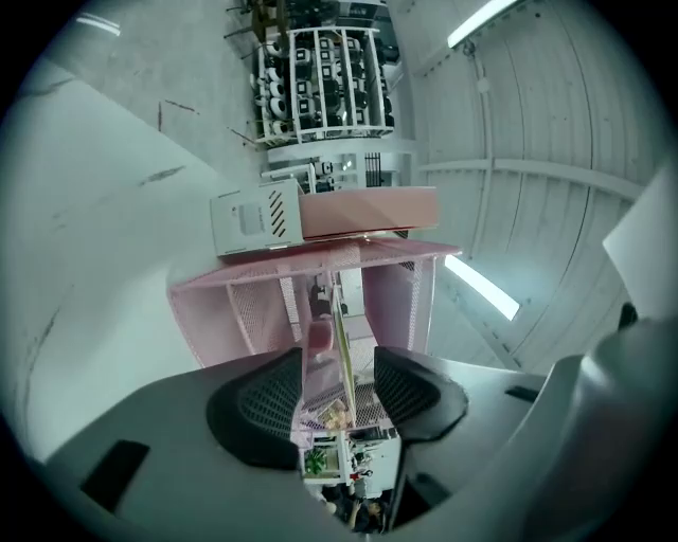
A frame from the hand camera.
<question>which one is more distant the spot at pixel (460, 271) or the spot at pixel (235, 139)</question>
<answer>the spot at pixel (460, 271)</answer>
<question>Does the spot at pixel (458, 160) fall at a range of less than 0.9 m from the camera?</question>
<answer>no</answer>
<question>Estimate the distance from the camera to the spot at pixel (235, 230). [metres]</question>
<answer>roughly 0.19 m</answer>
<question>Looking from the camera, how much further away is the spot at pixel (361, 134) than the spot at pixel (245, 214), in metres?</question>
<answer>roughly 2.07 m</answer>
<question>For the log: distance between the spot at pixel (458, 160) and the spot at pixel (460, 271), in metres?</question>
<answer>roughly 1.70 m</answer>
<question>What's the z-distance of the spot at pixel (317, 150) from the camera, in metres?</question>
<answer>roughly 2.38 m</answer>
